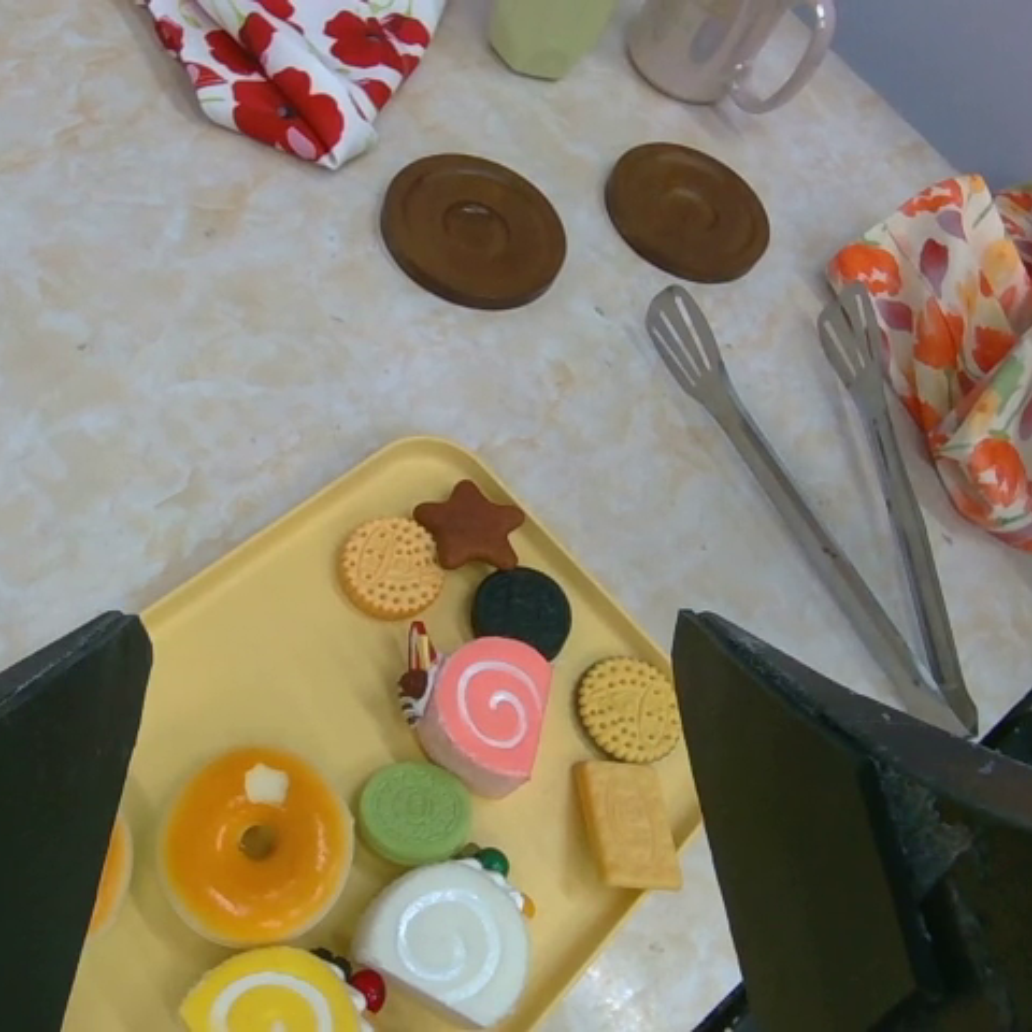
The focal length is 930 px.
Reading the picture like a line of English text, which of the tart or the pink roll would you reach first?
The tart.
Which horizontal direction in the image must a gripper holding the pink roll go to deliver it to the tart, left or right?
Left.
